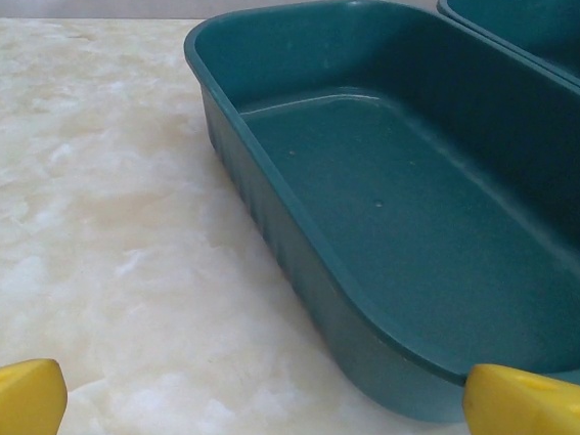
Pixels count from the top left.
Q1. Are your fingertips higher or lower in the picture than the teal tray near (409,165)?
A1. Lower

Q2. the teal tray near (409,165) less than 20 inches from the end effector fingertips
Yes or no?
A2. Yes

